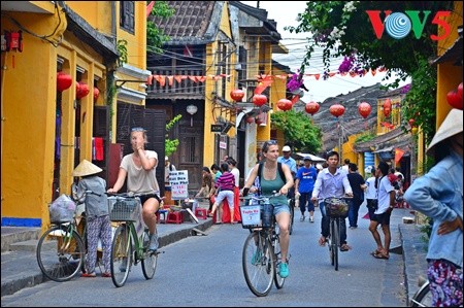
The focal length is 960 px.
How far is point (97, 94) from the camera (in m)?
20.867
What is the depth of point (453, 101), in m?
13.305
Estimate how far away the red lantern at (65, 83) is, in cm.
1667.2
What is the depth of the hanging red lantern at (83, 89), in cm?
1896.9
